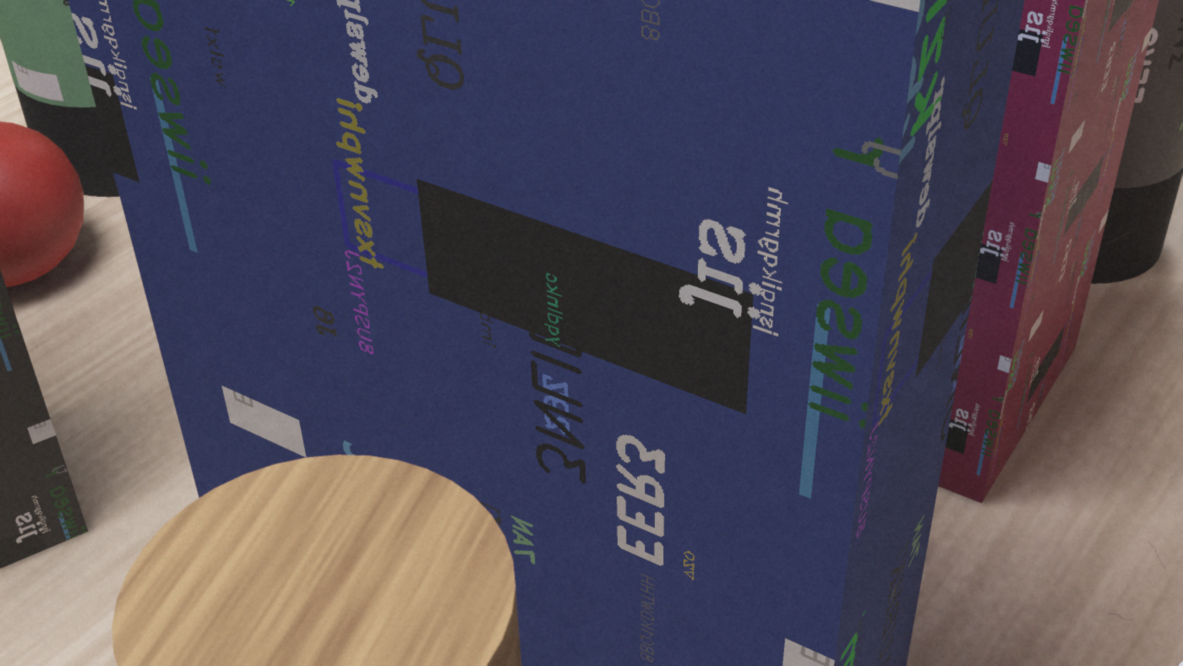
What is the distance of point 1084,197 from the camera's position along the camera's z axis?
1.360ft

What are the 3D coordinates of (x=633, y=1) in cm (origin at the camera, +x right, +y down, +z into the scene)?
(0.7, -5.3, 23.5)

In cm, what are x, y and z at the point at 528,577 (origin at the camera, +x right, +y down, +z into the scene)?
(-1.5, 5.7, 34.2)

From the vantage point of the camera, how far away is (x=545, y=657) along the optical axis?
357 mm

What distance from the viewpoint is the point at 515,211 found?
10.87 inches

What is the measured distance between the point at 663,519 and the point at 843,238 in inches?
3.46

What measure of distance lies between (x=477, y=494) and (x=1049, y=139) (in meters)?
0.162

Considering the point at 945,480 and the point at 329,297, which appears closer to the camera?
the point at 329,297

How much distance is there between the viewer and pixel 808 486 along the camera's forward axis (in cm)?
27.4

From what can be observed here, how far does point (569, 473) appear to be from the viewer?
0.312 m

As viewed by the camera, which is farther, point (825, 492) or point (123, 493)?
point (123, 493)

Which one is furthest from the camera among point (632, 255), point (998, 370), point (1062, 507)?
point (1062, 507)

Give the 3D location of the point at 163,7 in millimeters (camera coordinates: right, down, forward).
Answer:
(-87, -66, 299)

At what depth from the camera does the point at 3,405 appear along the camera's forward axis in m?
0.396

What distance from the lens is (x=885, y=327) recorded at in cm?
24.9

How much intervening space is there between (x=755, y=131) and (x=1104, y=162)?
0.736 feet

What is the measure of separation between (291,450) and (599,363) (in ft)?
0.372

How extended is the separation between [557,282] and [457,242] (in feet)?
0.076

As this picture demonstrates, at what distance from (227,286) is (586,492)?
0.099m

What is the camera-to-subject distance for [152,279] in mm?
359

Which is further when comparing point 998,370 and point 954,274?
point 998,370

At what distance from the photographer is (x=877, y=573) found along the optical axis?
30.7 cm

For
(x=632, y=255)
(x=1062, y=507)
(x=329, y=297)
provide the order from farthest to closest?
1. (x=1062, y=507)
2. (x=329, y=297)
3. (x=632, y=255)
